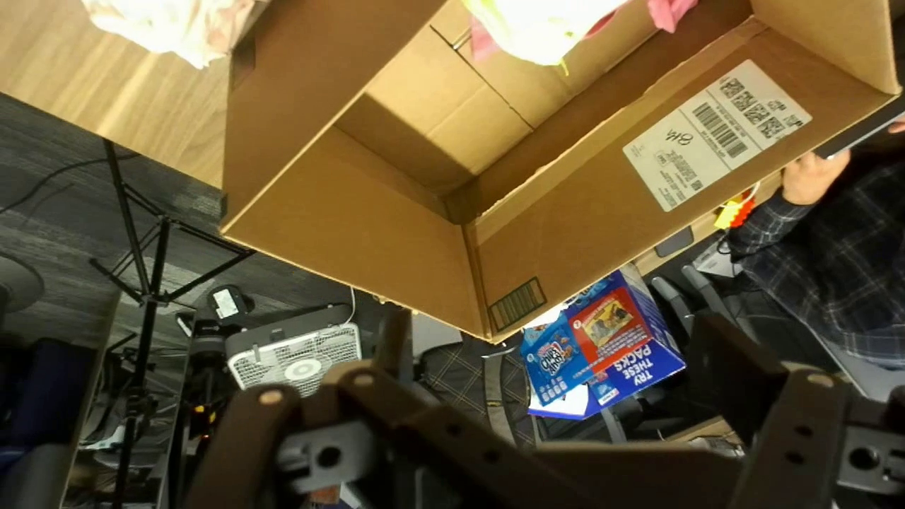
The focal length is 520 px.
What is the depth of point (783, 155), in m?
0.473
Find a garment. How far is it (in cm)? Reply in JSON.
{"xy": [818, 252], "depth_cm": 103.0}
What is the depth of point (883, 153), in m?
0.987
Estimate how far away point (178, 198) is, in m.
1.582
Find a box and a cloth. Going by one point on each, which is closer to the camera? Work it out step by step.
Box: at (479, 252), depth ≈ 66.8 cm
Cloth: at (187, 27), depth ≈ 44.2 cm
Depths: 44.2 < 66.8
Closer: cloth
